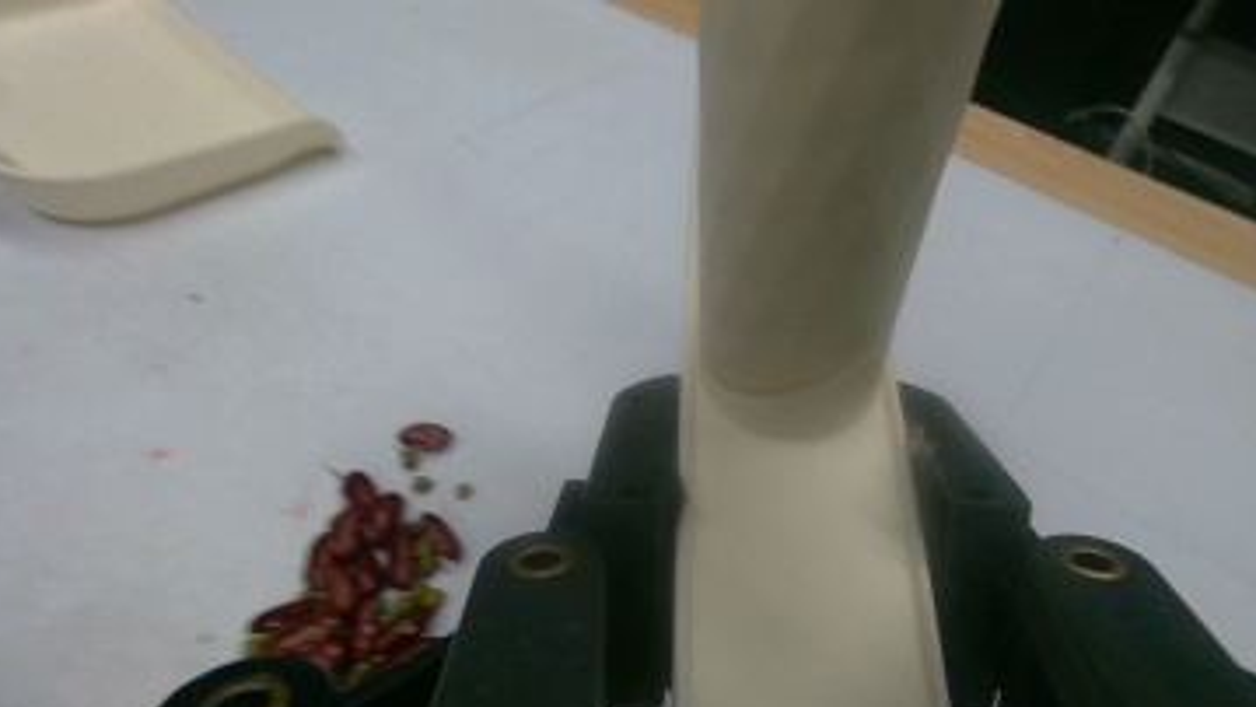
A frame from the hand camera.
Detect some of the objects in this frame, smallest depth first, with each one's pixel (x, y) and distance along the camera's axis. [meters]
red kidney bean: [330, 656]; 0.170 m
red kidney bean: [306, 635]; 0.173 m
red kidney bean: [362, 635]; 0.174 m
red kidney bean: [299, 610]; 0.177 m
red kidney bean: [414, 621]; 0.179 m
red kidney bean: [341, 586]; 0.182 m
red kidney bean: [365, 568]; 0.185 m
red kidney bean: [320, 558]; 0.186 m
red kidney bean: [404, 568]; 0.187 m
red kidney bean: [344, 537]; 0.191 m
red kidney bean: [439, 533]; 0.195 m
red kidney bean: [383, 516]; 0.197 m
red kidney bean: [358, 488]; 0.202 m
red kidney bean: [418, 435]; 0.215 m

